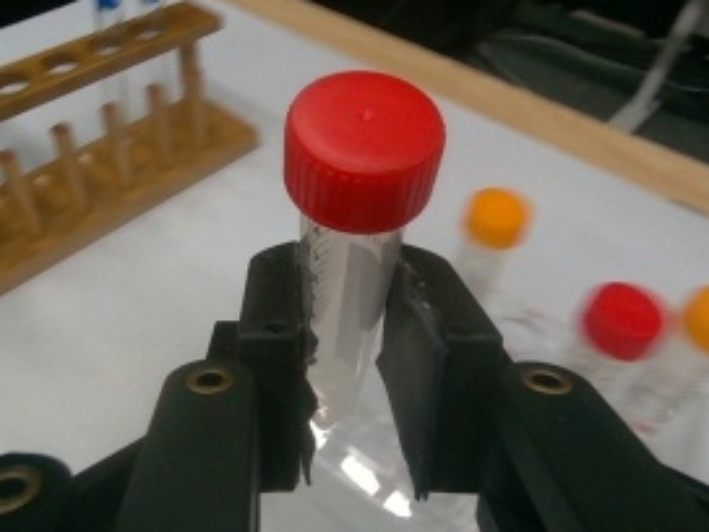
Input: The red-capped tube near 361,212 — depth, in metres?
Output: 0.060 m.
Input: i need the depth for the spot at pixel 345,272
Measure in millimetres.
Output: 80 mm.
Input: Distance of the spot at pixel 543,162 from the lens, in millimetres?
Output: 427 mm.
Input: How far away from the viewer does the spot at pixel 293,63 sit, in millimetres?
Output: 488 mm.
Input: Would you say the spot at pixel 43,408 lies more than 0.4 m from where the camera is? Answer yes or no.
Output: No.
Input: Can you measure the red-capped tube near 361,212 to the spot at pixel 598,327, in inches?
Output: 4.9 in.
